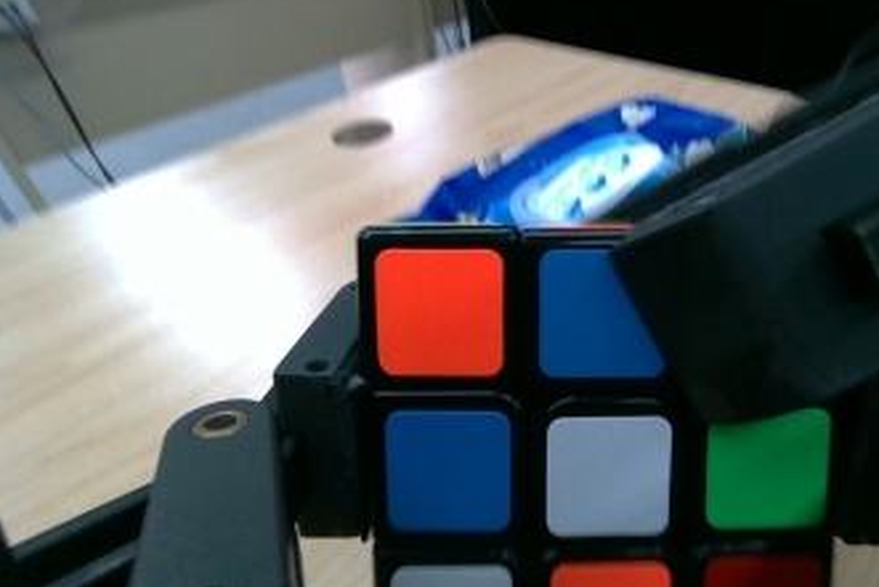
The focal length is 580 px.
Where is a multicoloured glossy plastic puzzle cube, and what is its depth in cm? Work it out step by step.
Position in the image: (574, 508)
Edge pixels: (370, 423), (832, 423)
Span in the image = 832 − 370 = 462 px
Physical span ≈ 5.9 cm
Distance = focal length × physical span / span in the image = 580 × 5.9 / 462 = 7.4 cm
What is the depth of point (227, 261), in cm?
33.5
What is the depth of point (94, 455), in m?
0.233
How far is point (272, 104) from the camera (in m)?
1.681
